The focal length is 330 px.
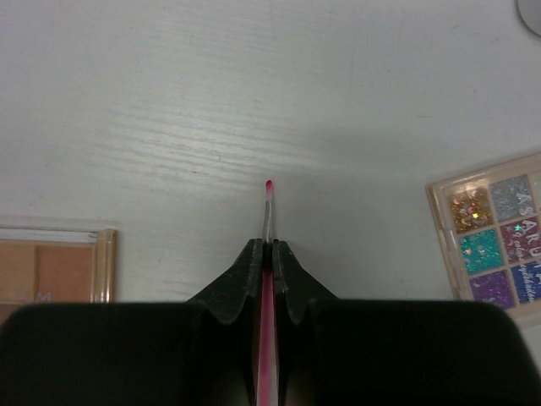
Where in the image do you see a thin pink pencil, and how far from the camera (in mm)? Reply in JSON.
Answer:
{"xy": [268, 212], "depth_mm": 149}

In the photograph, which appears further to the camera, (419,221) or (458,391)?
(419,221)

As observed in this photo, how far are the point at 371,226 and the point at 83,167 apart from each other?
0.132m

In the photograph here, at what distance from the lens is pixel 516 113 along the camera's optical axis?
14.8 centimetres

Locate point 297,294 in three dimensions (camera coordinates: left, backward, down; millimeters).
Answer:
(-8, -85, 24)

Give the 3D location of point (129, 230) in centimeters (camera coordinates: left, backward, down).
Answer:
(6.2, -14.9, 1.3)

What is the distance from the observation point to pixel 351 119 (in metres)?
0.148

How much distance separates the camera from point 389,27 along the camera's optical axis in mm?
147

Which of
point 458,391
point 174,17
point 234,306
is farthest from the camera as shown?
point 174,17

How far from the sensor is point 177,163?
14.9cm

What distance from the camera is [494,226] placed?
0.486 feet

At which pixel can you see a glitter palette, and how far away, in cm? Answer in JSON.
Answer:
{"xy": [499, 233], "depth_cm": 14.8}

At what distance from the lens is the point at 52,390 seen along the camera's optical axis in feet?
0.094

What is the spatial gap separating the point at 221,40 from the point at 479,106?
0.391ft

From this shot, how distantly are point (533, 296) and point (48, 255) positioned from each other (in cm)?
21.8

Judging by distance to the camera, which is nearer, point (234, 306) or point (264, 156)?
point (234, 306)

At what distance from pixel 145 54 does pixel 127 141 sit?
40 millimetres

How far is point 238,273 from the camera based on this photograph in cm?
10.3

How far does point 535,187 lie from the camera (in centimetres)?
14.8
